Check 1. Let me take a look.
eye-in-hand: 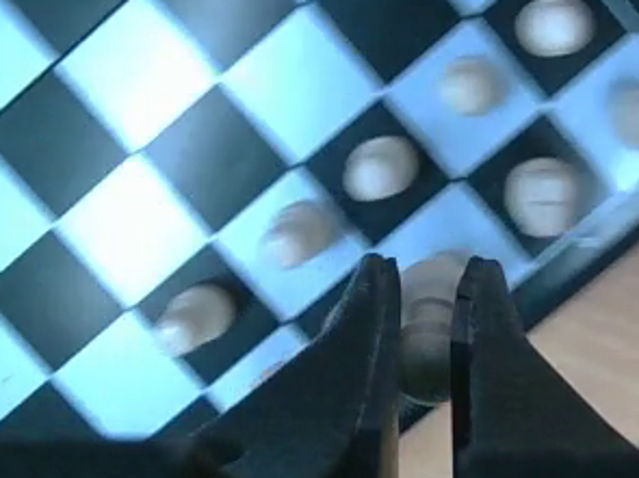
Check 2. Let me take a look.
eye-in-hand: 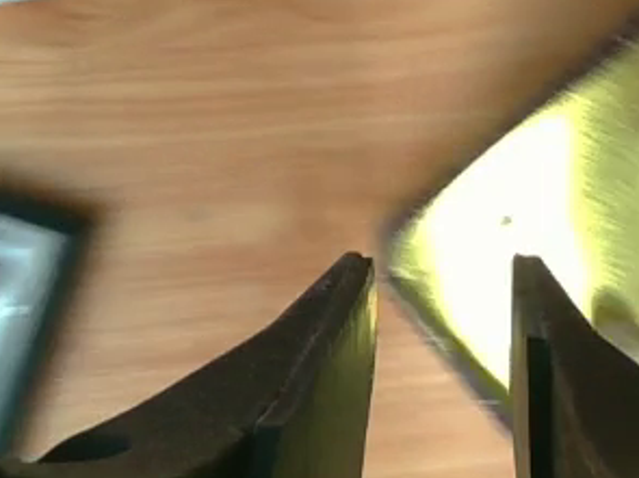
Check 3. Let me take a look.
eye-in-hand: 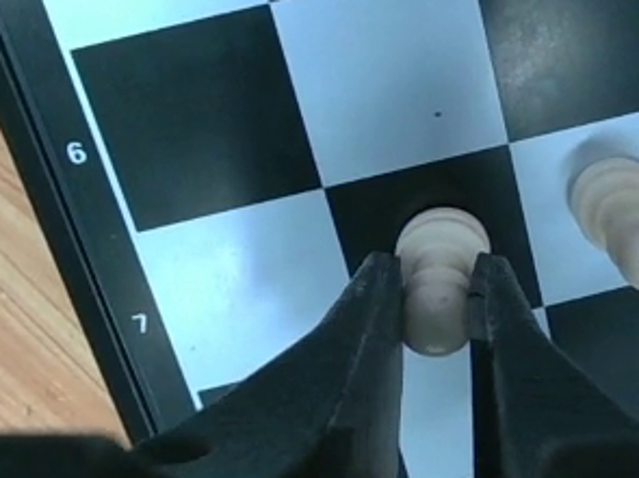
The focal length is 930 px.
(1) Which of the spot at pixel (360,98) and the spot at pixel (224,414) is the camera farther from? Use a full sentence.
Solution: Comparing the spot at pixel (224,414) and the spot at pixel (360,98), the more distant object is the spot at pixel (360,98).
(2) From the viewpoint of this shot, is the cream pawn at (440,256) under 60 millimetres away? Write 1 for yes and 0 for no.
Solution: 0
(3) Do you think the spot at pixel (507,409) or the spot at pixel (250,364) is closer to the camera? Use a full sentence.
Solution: Weighing the spot at pixel (507,409) against the spot at pixel (250,364) for camera distance, the nearer is the spot at pixel (507,409).
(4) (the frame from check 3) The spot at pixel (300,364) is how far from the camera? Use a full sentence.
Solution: Relative to the camera, the spot at pixel (300,364) sits at a depth of 100 millimetres.
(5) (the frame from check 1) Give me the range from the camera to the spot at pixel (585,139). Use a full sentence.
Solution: From where the picture was taken, the spot at pixel (585,139) is about 244 millimetres away.
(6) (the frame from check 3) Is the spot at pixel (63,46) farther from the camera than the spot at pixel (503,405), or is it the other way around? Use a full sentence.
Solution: Between the spot at pixel (503,405) and the spot at pixel (63,46), the one that lies farther from the camera is the spot at pixel (63,46).
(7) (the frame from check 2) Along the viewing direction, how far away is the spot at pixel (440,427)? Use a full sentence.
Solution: The distance between the lens and the spot at pixel (440,427) is 302 millimetres.
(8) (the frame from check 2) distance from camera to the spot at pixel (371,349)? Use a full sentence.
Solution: In camera coordinates, the spot at pixel (371,349) has a depth of 139 millimetres.
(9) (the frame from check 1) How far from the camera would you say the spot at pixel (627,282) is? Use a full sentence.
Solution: Looking through the camera, the spot at pixel (627,282) is about 267 millimetres away.
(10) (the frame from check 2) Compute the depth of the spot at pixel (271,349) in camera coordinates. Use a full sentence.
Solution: The distance from the camera to the spot at pixel (271,349) comes out to 106 millimetres.
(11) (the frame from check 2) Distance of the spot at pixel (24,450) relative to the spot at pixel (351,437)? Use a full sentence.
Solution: The estimated distance from the spot at pixel (24,450) to the spot at pixel (351,437) is 206 millimetres.
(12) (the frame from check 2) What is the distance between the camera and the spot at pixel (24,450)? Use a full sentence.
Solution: The image puts the spot at pixel (24,450) at a depth of 301 millimetres.
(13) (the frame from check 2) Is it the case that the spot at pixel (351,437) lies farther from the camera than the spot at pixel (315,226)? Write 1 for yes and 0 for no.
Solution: 0
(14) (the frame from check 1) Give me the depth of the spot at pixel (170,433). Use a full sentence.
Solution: The image puts the spot at pixel (170,433) at a depth of 284 millimetres.
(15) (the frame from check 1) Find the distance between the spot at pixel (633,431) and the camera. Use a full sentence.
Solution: The spot at pixel (633,431) has a depth from the camera of 277 millimetres.
